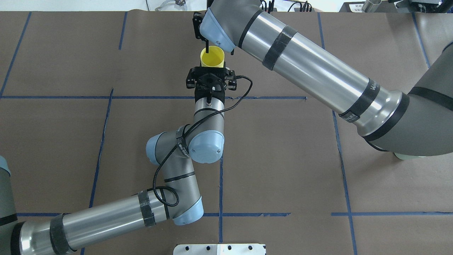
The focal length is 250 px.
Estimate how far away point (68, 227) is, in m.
0.488
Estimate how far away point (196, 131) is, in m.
0.548
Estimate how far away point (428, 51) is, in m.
0.978
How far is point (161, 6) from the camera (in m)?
1.185
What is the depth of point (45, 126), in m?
0.853
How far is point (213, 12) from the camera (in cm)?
43.0
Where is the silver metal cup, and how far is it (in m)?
(369, 6), 1.077 m
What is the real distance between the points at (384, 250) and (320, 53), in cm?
65.9
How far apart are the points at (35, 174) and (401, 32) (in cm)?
144.5
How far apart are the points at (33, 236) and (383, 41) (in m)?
1.242
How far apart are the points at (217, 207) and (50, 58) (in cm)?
84.1
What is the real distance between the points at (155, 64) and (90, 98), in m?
0.264
